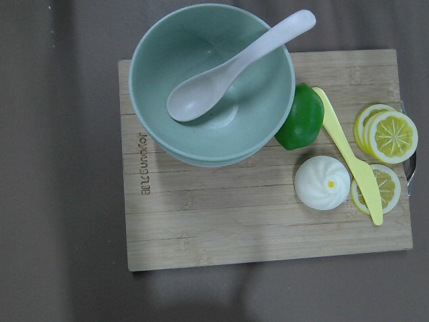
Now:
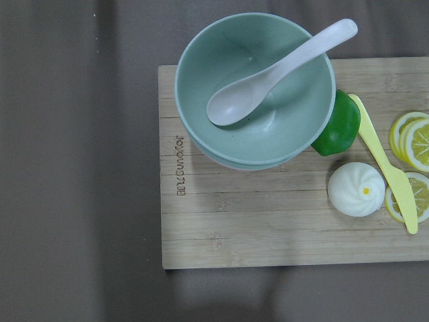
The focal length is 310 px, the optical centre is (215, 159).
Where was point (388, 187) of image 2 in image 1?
[353, 180]
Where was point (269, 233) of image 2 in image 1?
[237, 229]
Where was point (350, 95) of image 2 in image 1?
[314, 88]
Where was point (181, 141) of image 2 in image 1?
[144, 138]
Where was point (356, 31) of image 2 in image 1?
[314, 22]
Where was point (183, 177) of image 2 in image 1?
[147, 175]
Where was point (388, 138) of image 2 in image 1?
[353, 131]
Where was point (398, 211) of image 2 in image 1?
[364, 203]
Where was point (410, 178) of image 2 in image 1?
[374, 170]
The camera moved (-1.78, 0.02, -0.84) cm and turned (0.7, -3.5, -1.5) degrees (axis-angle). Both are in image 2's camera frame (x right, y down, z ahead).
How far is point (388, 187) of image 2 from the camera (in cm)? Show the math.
In image 1: (353, 180)
Lens distortion: small
Corrected for the turn = (353, 180) rotated by (-0.7, 3.5, 1.5) degrees = (376, 188)
Disparity in x = 376 - 388 = -12 px
Pixels from centre = 376 - 215 = 161 px
Depth = (focal length * move right - pixels from centre * move ahead) / disparity = (310 * (-1.78) - 161 * (-0.84)) / (-12) = (-551.8 - (-135.24)) / (-12) = -416.56 / (-12) = 34.7 cm
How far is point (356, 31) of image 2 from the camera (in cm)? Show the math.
In image 1: (314, 22)
Lens distortion: small
Corrected for the turn = (314, 22) rotated by (-0.7, 3.5, 1.5) degrees = (338, 26)
Disparity in x = 338 - 356 = -18 px
Pixels from centre = 338 - 215 = 123 px
Depth = (focal length * move right - pixels from centre * move ahead) / disparity = (310 * (-1.78) - 123 * (-0.84)) / (-18) = (-551.8 - (-103.32)) / (-18) = -448.48 / (-18) = 24.9 cm
